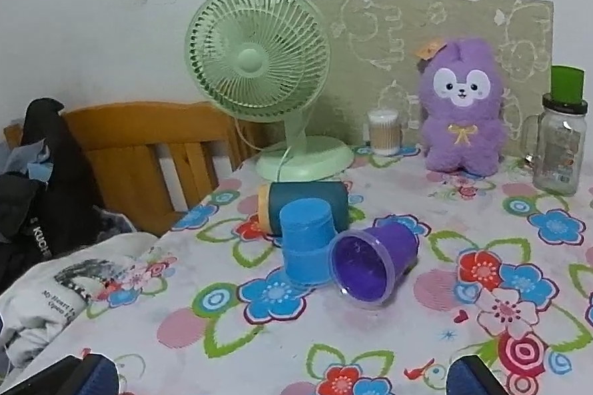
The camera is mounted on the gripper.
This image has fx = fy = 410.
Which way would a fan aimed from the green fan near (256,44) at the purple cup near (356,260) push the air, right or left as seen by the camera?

right

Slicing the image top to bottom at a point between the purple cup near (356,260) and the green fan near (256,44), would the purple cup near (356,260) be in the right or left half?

right

